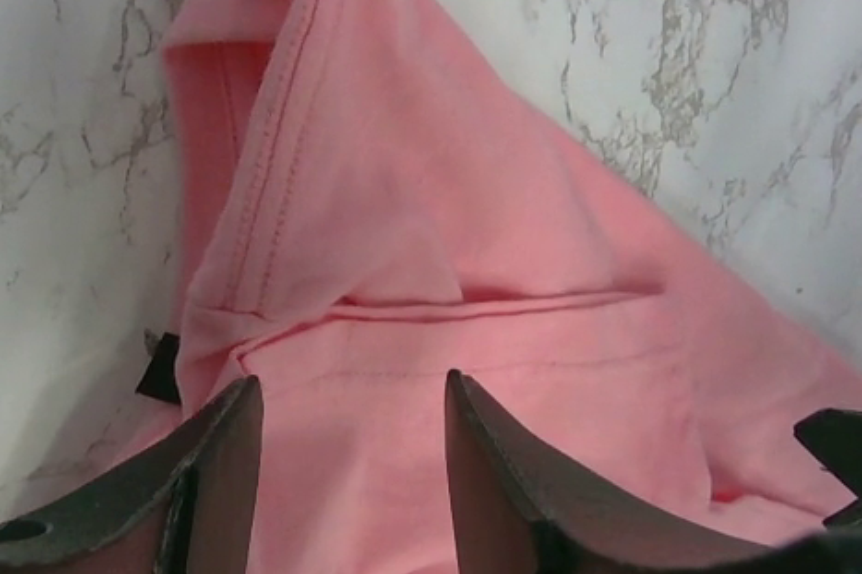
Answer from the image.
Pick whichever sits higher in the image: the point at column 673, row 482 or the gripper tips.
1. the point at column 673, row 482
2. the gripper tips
2
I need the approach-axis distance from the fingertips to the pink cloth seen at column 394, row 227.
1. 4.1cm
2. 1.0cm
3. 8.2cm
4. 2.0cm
1
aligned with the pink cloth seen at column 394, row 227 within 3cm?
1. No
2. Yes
2
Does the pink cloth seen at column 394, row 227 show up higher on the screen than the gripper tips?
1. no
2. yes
2
